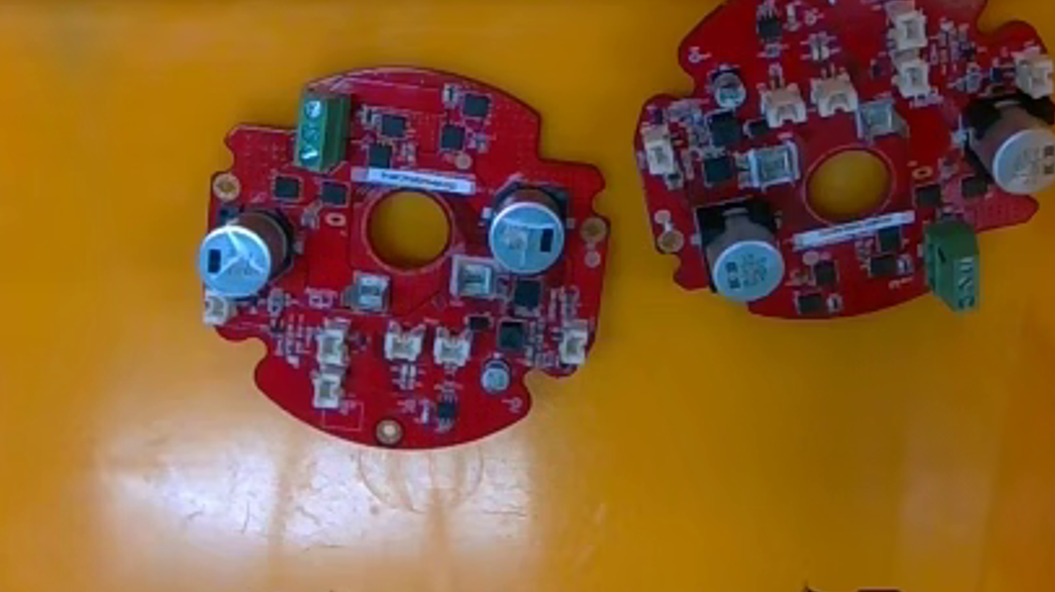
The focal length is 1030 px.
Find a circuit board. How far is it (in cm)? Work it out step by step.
Pixel: (339, 336)
Endpoints: (212, 231), (600, 286)
Apparent size = √((600 - 212)² + (286 - 231)²) = 392 px
Real size ≈ 8.7 cm
Depth = focal length × real size / apparent size = 1030 × 8.7 / 392 = 22.9 cm
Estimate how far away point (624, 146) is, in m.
0.23
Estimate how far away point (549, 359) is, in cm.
23.9
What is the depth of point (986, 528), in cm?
27.1
